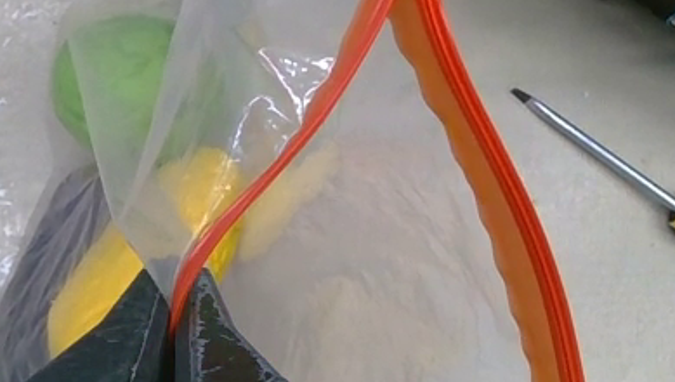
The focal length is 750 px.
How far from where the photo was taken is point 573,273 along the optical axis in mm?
394

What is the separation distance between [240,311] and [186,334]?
0.836 ft

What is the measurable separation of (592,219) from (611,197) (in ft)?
0.051

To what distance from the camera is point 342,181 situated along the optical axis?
0.367 meters

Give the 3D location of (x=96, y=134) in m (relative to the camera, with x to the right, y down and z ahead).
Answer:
(-0.117, -0.027, 0.349)

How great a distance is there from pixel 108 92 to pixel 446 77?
245 millimetres

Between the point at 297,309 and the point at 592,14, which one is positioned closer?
the point at 297,309

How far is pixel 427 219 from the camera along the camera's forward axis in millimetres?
373

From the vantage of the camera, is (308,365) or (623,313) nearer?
(308,365)

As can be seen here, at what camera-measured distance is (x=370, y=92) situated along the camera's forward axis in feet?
1.219

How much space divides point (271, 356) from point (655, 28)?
260 millimetres

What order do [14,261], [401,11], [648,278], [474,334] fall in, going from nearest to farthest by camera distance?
[401,11] → [14,261] → [474,334] → [648,278]

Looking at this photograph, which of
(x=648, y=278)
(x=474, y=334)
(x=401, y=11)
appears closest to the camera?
(x=401, y=11)

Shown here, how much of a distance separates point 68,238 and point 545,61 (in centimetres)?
25.7

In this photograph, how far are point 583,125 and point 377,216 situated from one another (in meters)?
0.119

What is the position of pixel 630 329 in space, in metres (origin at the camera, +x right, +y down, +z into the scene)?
(0.141, 0.067, 0.397)

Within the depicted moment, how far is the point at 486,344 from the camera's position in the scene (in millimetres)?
374

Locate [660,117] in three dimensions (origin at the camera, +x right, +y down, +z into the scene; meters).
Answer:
(0.162, -0.038, 0.410)

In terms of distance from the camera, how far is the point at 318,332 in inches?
14.16

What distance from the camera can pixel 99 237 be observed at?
13.20 inches

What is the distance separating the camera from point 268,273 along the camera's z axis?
0.357 meters

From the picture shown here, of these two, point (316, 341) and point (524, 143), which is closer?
point (316, 341)

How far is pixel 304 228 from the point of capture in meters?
0.362
